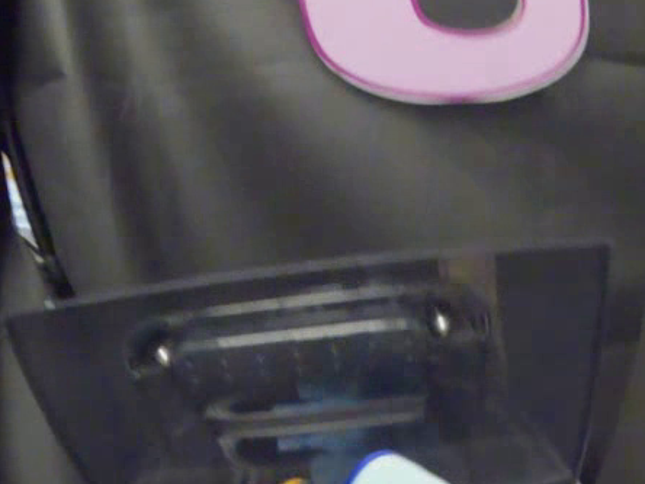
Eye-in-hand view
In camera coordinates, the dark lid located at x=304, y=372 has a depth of 9.4 inches.
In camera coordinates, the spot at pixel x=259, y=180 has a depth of 17.3 inches.
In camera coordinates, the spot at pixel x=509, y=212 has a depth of 17.2 inches.
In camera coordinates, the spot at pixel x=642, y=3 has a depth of 13.3 inches.
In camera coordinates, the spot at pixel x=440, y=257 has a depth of 9.0 inches.
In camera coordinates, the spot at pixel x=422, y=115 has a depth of 16.3 inches.
